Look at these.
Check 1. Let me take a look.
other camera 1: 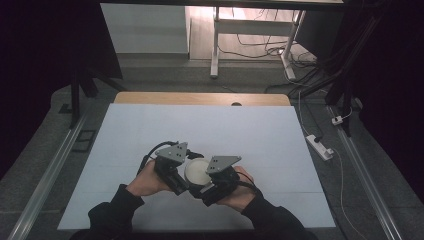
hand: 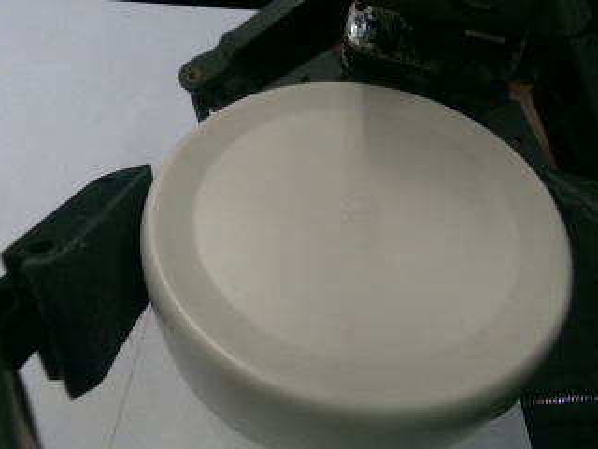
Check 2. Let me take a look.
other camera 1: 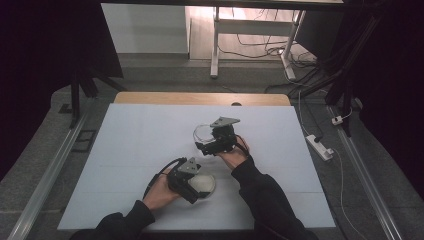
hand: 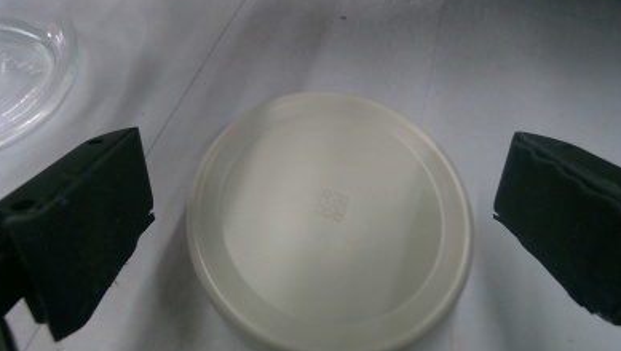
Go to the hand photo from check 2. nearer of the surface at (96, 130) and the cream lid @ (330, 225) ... the cream lid @ (330, 225)
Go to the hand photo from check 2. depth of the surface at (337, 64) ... 5.9 inches
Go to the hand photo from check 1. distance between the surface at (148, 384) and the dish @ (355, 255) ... 7.1 inches
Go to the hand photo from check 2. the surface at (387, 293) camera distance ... 3.6 inches
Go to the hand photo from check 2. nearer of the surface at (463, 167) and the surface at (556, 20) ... the surface at (463, 167)
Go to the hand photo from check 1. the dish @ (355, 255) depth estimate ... 2.8 inches
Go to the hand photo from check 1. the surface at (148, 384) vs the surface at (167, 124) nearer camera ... the surface at (148, 384)
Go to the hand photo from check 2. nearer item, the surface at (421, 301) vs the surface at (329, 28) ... the surface at (421, 301)
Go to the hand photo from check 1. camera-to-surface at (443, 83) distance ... 4.5 inches
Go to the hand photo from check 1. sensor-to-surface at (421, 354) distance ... 2.4 inches
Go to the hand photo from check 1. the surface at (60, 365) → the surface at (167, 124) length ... 11.4 inches
